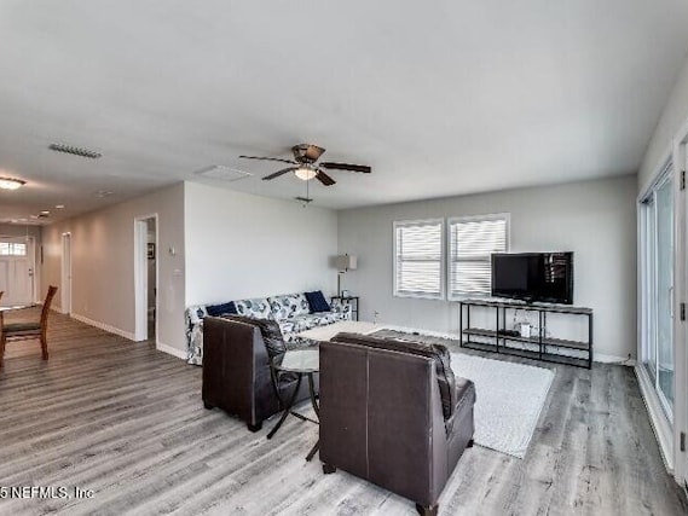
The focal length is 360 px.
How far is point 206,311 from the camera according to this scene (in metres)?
5.05

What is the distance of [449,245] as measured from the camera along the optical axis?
626 cm

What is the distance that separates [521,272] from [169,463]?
4805mm

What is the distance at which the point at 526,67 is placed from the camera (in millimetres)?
2105

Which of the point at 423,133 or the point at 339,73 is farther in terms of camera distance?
the point at 423,133

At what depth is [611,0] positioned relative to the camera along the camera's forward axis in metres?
1.57

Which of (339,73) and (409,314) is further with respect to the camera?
(409,314)

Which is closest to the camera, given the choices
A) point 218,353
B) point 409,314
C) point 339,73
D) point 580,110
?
point 339,73

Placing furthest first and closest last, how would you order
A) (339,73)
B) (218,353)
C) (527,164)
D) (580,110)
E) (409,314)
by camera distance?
(409,314) → (527,164) → (218,353) → (580,110) → (339,73)

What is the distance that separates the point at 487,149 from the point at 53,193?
6.48 m

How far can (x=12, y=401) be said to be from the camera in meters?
3.55

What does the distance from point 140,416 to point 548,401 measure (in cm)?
388

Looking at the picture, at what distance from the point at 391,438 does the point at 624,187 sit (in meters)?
4.78

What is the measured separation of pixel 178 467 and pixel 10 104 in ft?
9.26

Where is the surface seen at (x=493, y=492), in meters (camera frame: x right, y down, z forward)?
(0.92, 1.43, 2.17)

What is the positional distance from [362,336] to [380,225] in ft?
16.4

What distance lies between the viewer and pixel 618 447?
105 inches

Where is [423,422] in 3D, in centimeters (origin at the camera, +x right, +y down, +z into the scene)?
(43, 89, 194)

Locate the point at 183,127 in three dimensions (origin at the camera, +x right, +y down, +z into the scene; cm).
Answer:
(-136, -111, 303)

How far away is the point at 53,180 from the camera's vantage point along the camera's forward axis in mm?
4879

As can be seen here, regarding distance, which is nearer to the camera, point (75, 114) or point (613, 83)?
point (613, 83)

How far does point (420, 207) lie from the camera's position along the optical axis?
657 cm

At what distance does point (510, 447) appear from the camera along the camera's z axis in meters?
2.67
